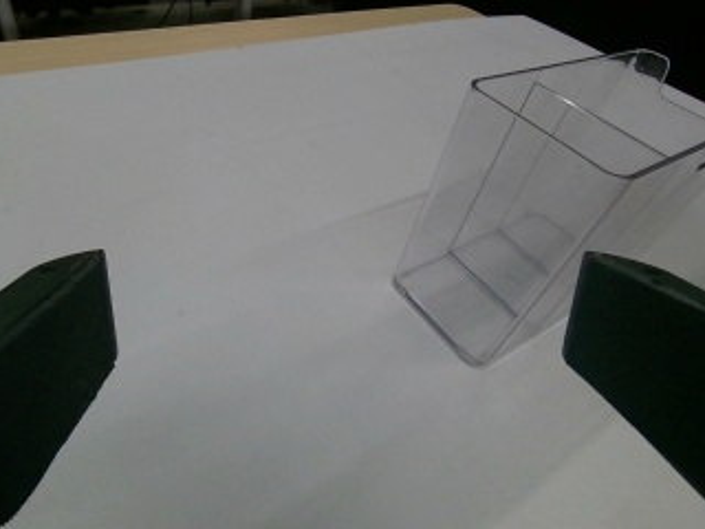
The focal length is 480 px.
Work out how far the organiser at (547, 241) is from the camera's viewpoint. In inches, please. 6.4 in
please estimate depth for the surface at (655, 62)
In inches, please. 9.0 in
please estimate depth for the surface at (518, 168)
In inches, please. 6.3 in
